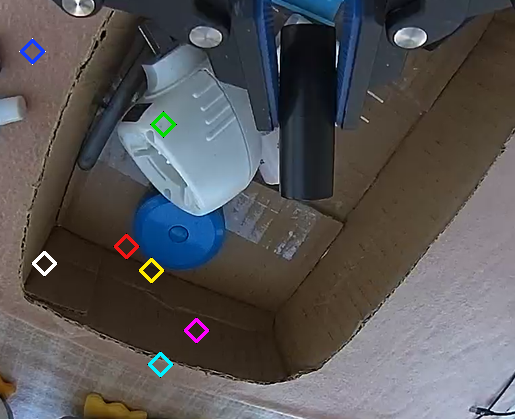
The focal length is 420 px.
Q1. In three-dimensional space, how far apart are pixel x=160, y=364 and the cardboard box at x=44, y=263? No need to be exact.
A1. 5 in

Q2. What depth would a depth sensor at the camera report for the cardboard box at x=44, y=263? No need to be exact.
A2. 8 in

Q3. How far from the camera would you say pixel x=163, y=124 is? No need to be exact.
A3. 6 in

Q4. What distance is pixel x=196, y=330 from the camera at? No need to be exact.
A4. 9 in

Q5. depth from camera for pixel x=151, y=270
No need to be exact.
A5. 9 in

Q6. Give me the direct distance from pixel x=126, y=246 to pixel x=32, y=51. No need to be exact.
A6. 5 in

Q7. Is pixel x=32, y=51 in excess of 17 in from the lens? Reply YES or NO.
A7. NO

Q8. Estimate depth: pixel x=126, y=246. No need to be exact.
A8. 9 in

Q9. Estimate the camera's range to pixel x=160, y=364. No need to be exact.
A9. 11 in

